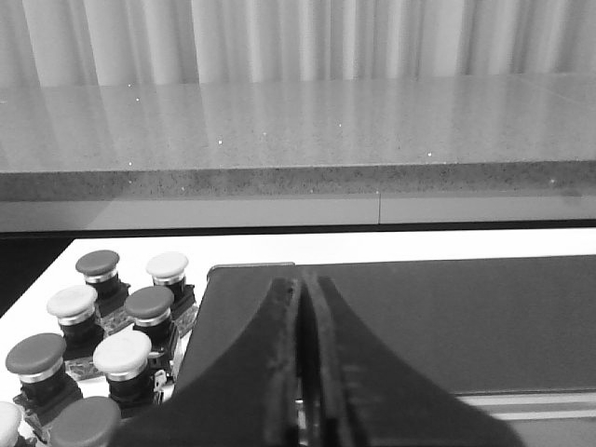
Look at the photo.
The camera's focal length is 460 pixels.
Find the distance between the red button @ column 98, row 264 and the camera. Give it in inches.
Looks like 16.6 inches.
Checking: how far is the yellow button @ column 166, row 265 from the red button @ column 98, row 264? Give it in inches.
My estimate is 2.5 inches.
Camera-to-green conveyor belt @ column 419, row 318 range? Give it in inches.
13.7 inches.
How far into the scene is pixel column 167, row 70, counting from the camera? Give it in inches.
Looks like 40.2 inches.
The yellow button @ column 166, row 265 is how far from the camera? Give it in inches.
16.4 inches.
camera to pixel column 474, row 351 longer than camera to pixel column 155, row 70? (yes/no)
no
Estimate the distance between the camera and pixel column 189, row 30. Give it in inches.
Maybe 39.5 inches.
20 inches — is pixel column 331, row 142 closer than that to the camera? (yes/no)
no
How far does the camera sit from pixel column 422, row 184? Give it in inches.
The camera is 23.2 inches from pixel column 422, row 184.
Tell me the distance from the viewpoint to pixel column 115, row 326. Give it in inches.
Around 17.6 inches.
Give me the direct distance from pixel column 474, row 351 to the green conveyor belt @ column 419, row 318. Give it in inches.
They're about 1.8 inches apart.
